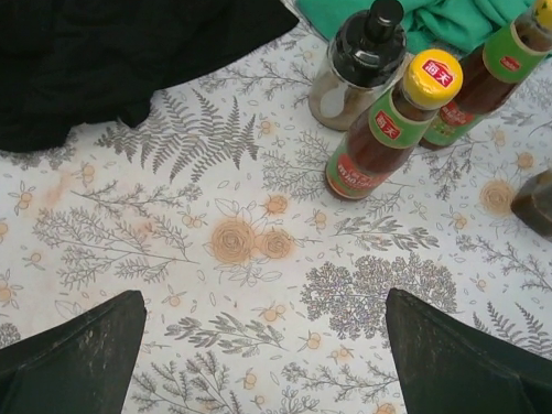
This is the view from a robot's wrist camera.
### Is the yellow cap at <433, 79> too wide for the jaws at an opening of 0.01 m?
Yep.

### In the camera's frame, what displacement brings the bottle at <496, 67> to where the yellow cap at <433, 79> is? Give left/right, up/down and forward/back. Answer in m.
Left 0.075 m, down 0.037 m, back 0.073 m.

